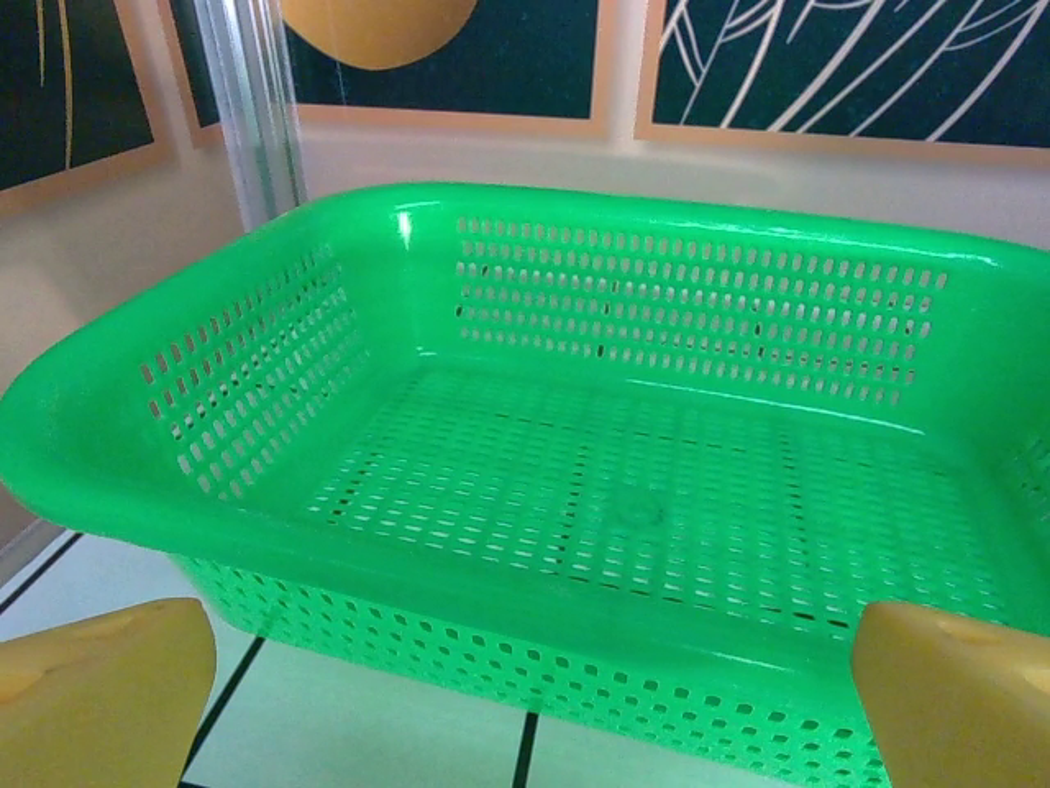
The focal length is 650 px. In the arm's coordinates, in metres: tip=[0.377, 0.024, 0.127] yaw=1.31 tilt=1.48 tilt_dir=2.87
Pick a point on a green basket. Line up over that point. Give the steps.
Green basket: at (588, 458)
Going straight down, the gripper lands: below the image
Gap right in the image ~ 0.033 m
Gap up in the image ~ 0.183 m
Image right, in the arm's axes = (cos(yaw), sin(yaw)) = (cos(1.31), sin(1.31)) = (0.258, 0.966)
Image up, in the arm's axes = (-sin(yaw), cos(yaw)) = (-0.966, 0.258)
Move = gap right * image right + gap up * image up = 0.033 * (0.258, 0.966) + 0.183 * (-0.966, 0.258) = (-0.168, 0.079) m
Target = tip + move = (0.377, 0.024) + (-0.168, 0.079) = (0.209, 0.103) m
Distance to move = sqrt((-0.168)**2 + 0.079**2) = 0.186 m
Lined up before the move (within 0.02 m)? 0.186 >= 0.02, so no
